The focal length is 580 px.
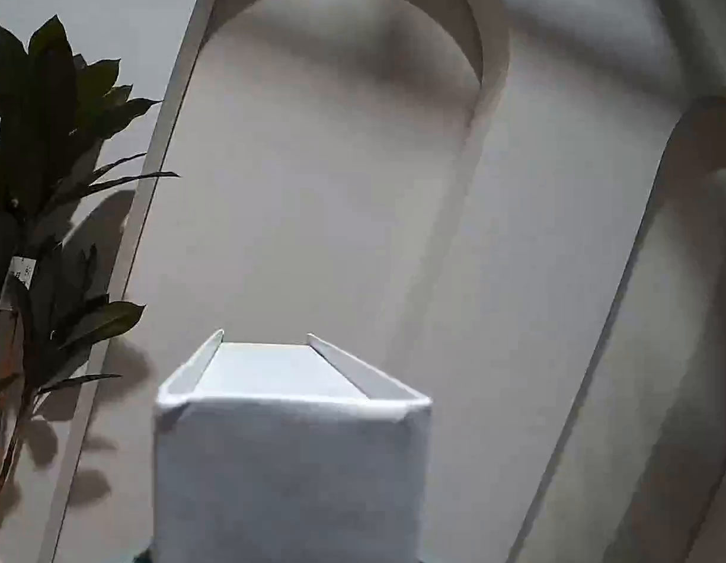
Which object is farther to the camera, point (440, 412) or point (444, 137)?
point (444, 137)

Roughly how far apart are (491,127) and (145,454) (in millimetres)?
1328

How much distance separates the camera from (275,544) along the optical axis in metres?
0.08

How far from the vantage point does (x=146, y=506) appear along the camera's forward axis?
1606 millimetres

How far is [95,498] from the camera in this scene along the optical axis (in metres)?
1.58

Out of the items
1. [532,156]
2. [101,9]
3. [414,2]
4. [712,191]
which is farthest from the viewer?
[712,191]

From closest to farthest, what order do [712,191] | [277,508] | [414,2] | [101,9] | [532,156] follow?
1. [277,508]
2. [101,9]
3. [532,156]
4. [414,2]
5. [712,191]

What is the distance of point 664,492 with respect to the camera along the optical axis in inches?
74.79

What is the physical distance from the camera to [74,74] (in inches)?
42.97

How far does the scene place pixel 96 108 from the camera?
116.1 centimetres

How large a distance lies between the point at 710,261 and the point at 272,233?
1406mm

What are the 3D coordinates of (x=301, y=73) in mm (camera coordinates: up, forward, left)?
(585, 1662, 165)

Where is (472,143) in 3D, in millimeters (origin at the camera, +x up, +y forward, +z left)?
(382, 1666, -301)

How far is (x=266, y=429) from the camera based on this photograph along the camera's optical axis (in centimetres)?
8.0

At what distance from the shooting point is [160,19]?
4.608 ft

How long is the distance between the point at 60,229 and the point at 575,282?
1346 millimetres

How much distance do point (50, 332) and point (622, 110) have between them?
5.242 feet

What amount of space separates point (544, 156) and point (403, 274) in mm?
484

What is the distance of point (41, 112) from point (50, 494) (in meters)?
0.97

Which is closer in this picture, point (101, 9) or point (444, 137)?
point (101, 9)

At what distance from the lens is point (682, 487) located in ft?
6.27

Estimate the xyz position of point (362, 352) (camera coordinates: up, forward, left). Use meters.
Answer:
(-0.199, 1.699, -0.005)
